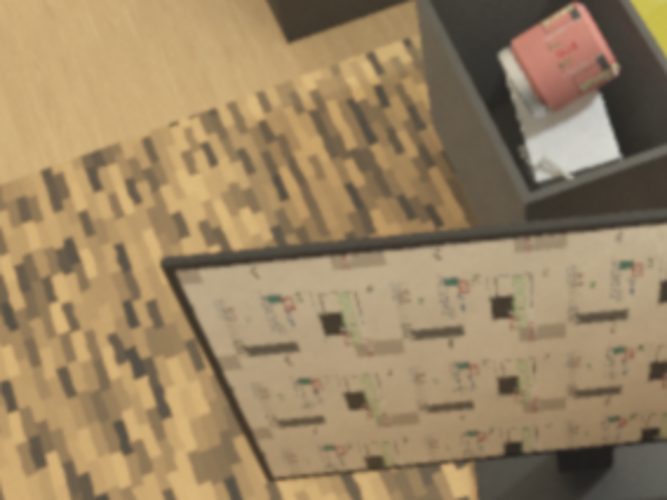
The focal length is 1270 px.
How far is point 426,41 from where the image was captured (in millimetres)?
1365

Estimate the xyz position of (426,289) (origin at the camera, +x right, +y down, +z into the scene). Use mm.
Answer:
(68, 29, 928)

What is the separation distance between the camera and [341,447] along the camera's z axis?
1.145 m

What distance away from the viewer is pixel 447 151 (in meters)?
1.475

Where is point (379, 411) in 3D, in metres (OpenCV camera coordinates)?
(0.040, 0.139, 1.089)

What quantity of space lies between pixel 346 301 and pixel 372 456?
0.272 meters

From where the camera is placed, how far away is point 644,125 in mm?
1346

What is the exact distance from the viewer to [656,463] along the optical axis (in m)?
1.223

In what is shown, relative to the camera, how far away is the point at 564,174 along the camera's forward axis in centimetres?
126.6

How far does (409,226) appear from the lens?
1439mm

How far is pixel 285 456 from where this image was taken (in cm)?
115.7

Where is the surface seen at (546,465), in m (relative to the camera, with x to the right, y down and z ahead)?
(0.211, 0.215, 1.241)

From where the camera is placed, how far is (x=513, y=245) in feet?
2.892
